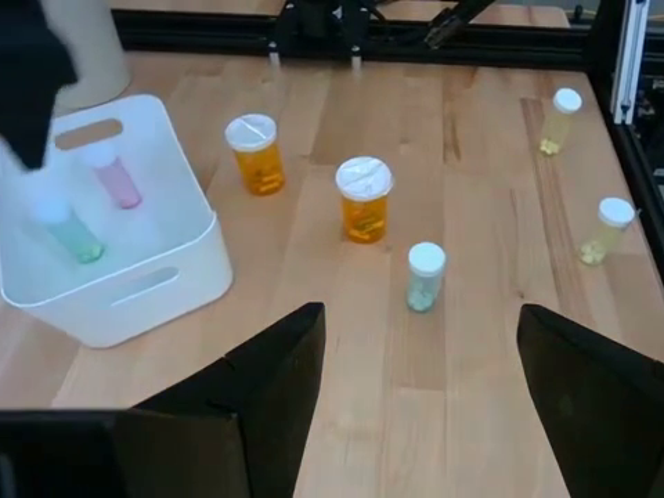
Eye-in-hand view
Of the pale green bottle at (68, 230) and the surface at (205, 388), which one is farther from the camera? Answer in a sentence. Between the surface at (205, 388) and the pale green bottle at (68, 230), the greater distance from the camera belongs to the pale green bottle at (68, 230).
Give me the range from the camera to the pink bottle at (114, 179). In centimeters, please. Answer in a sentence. The camera sees the pink bottle at (114, 179) at a depth of 42.1 cm.
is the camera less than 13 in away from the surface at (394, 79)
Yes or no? no
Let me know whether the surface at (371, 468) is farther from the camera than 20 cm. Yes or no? yes
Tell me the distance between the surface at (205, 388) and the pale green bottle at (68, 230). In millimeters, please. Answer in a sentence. distance from the surface at (205, 388) to the pale green bottle at (68, 230) is roughly 366 mm
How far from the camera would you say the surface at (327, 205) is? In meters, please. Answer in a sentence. The camera sees the surface at (327, 205) at a depth of 0.440 m.
